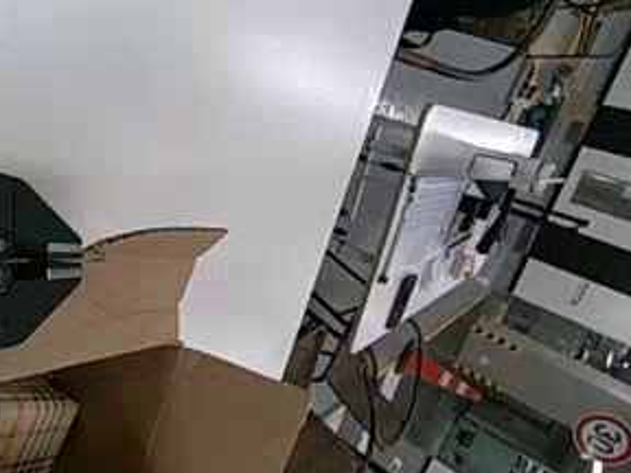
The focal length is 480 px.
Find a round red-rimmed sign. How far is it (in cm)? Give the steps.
Position in the image: (605, 436)
Edges: (600, 462), (611, 414)
Size in pixels = sqrt((611 - 600)**2 + (462 - 414)**2) = 49 px
True size ~ 42.9 cm
Depth = focal length * true size / size in pixels = 480 * 42.9 / 49 = 420.2 cm
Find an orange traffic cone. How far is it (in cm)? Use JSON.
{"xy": [443, 373], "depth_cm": 457.6}
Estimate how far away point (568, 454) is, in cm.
788.4
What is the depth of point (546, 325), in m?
8.73
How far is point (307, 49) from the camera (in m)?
0.38
